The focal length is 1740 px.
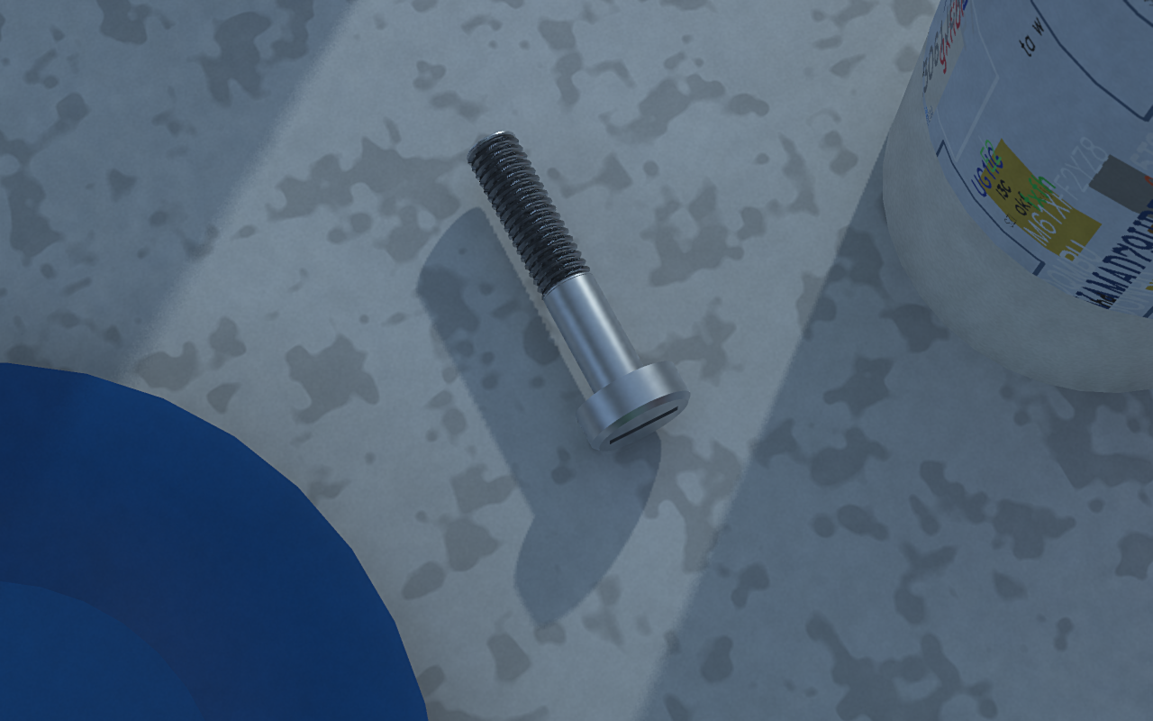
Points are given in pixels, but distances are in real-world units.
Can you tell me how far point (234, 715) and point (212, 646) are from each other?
0.012 meters

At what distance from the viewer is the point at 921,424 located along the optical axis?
302 millimetres

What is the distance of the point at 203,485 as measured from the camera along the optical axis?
0.937 ft

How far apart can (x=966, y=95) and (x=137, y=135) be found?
15.3 cm

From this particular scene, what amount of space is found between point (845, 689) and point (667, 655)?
0.030 metres

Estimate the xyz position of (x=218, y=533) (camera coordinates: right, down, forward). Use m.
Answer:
(-0.059, 0.028, 0.285)

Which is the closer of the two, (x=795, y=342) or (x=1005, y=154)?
(x=1005, y=154)

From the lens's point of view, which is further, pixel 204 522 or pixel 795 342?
pixel 795 342

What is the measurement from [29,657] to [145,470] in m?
0.036

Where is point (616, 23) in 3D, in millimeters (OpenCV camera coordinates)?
(8, -63, 325)

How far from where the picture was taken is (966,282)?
0.945ft

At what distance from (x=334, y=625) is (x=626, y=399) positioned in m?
0.059

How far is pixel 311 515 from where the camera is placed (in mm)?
282

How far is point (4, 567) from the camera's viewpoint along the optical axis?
11.44 inches

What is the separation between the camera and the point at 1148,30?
0.200 m

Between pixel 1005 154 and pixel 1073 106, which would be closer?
pixel 1073 106

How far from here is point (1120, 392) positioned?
0.303 metres

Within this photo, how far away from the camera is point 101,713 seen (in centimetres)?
28.4

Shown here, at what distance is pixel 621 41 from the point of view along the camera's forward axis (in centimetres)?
32.4

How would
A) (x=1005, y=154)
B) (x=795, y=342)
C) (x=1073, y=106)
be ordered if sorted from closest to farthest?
1. (x=1073, y=106)
2. (x=1005, y=154)
3. (x=795, y=342)

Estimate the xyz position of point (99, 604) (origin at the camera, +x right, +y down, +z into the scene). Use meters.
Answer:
(-0.079, 0.041, 0.289)

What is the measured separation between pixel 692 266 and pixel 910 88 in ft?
0.162

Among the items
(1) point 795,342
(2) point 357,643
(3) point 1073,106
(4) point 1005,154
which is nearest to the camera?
(3) point 1073,106
